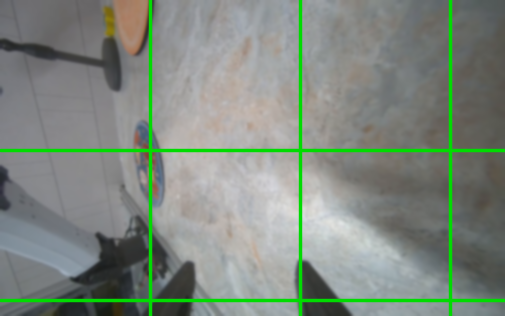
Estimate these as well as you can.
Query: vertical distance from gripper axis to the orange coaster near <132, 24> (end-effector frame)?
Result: 6.3 inches up
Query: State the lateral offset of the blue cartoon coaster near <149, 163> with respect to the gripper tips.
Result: 8.6 inches left
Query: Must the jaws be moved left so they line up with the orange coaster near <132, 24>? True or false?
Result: true
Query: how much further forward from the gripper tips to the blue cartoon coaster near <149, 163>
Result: 11.4 inches
